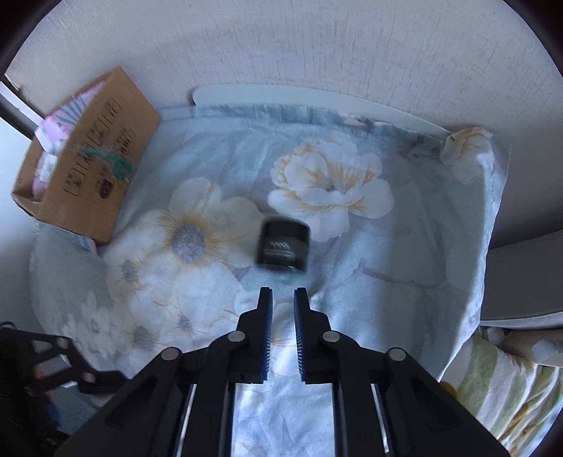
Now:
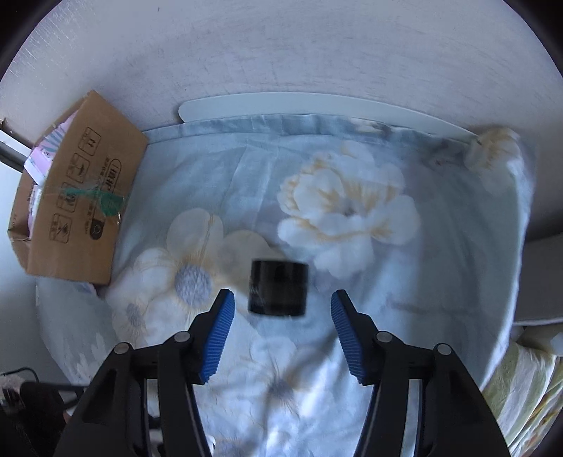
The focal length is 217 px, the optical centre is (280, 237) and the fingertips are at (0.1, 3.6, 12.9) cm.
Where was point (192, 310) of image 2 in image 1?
[185, 264]
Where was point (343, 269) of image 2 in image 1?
[321, 234]
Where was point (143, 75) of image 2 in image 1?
[166, 60]
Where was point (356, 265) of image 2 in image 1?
[333, 232]
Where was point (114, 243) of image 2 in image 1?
[119, 205]
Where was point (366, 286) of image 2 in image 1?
[340, 250]
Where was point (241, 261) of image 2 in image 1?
[234, 222]
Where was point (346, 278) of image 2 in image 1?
[323, 242]
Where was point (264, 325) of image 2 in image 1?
[248, 278]
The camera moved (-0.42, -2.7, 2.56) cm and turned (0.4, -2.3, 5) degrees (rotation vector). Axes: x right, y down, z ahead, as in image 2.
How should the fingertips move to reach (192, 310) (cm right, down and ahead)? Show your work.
In image 1: (185, 264)
Lens distortion: too large to triangulate
Estimated depth ≈ 16.2 cm
Right of the camera ≈ -7.4 cm
Down from the camera ≈ 6.1 cm
Offset = (right, down, depth) − fingertips = (-7.4, 6.1, 16.2) − (0.1, 3.6, 12.9) = (-7.5, 2.5, 3.3) cm
Would the fingertips close on that exact spot? no
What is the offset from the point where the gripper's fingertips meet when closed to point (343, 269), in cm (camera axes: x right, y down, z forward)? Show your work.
In image 1: (321, 234)
Lens distortion: small
Without the rotation = (321, 234) rotated by (-0.4, 2.3, -5) degrees = (330, 232)
Disparity in y = 232 − 269 = -37 px
Pixels from centre = 232 − 237 = -5 px
Depth = (focal length × move down − pixels from centre × move ahead) ÷ disparity = (217 × (-2.7) − (-5) × 2.56) ÷ (-37) = (-585.9 − (-12.8)) ÷ (-37) = -573.1 ÷ (-37) = 15.5 cm
Right of the camera ≈ 4.6 cm
Down from the camera ≈ 2.4 cm
Offset = (right, down, depth) − fingertips = (4.6, 2.4, 15.5) − (0.1, 3.6, 12.9) = (4.5, -1.2, 2.6) cm
Would the fingertips close on that exact spot? no
